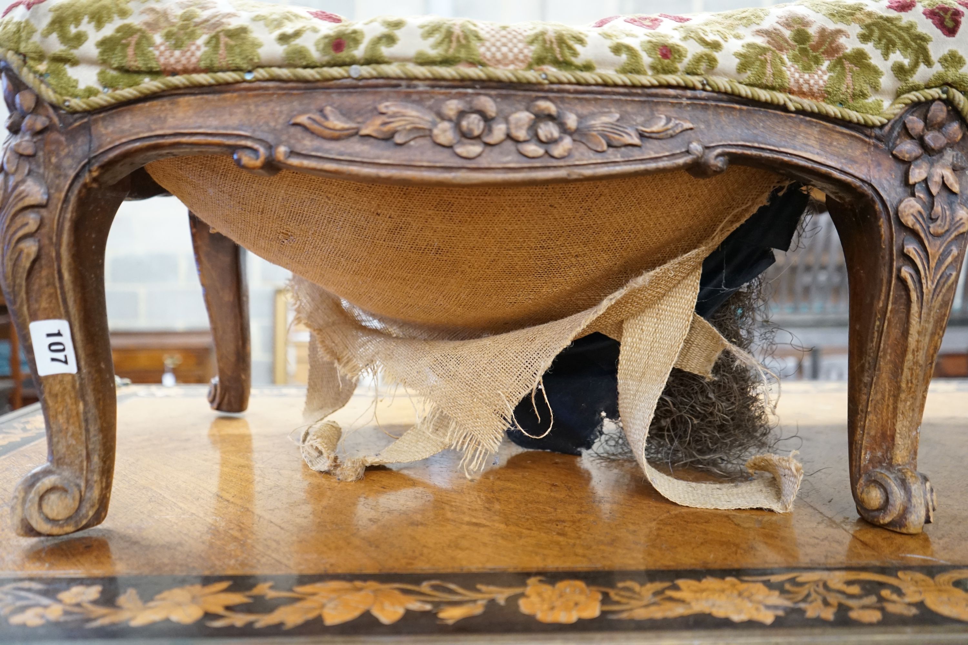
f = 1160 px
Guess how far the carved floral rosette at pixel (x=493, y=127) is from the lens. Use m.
roughly 0.518 m
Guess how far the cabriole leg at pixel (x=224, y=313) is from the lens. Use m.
roughly 0.853 m
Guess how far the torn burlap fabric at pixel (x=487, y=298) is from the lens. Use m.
roughly 0.647 m
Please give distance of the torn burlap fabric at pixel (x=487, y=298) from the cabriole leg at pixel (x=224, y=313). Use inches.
roughly 11.1 in
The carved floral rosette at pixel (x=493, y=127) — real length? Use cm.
roughly 17.8 cm
